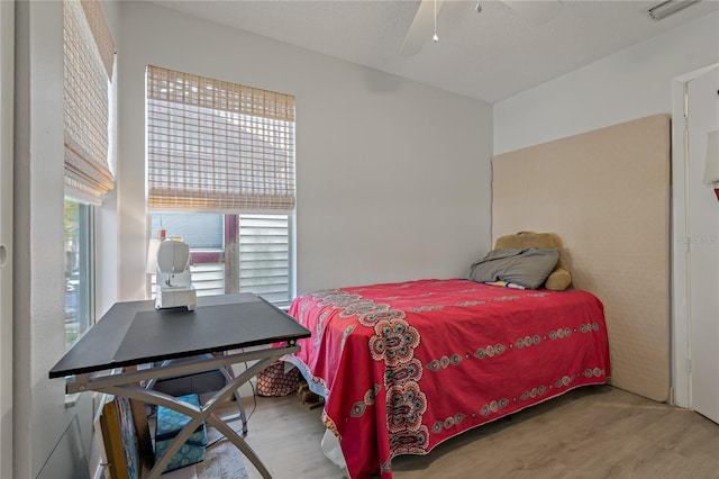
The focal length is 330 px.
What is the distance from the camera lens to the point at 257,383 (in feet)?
8.20

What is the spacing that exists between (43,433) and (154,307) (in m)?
0.76

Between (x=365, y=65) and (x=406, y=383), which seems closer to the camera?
(x=406, y=383)

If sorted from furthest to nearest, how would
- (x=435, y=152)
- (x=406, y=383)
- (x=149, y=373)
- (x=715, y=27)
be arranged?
(x=435, y=152) > (x=715, y=27) > (x=406, y=383) > (x=149, y=373)

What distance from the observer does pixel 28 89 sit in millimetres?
860

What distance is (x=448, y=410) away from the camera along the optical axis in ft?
6.10

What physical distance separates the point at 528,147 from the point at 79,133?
11.8 ft

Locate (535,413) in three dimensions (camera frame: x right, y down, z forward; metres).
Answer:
(1.22, 1.21, 2.27)

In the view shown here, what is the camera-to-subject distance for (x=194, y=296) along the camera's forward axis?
1.62m

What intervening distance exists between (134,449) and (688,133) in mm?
3819

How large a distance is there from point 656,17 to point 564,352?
8.02 feet

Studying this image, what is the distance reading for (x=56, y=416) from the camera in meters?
1.05

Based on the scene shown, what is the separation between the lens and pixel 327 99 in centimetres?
288

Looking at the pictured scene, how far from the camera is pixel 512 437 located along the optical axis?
1.97 metres

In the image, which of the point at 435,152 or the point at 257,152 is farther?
the point at 435,152

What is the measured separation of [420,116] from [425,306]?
7.04 feet

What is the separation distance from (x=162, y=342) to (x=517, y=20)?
291 cm

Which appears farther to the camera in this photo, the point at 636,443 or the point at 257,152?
the point at 257,152

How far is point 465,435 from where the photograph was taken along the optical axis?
6.59 ft

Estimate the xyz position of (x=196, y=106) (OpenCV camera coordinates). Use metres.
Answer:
(-1.19, -0.97, 2.38)

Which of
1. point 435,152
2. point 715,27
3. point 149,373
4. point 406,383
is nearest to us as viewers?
point 149,373

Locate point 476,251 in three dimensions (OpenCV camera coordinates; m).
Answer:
(1.35, 0.14, 3.75)

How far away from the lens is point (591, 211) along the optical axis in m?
2.86
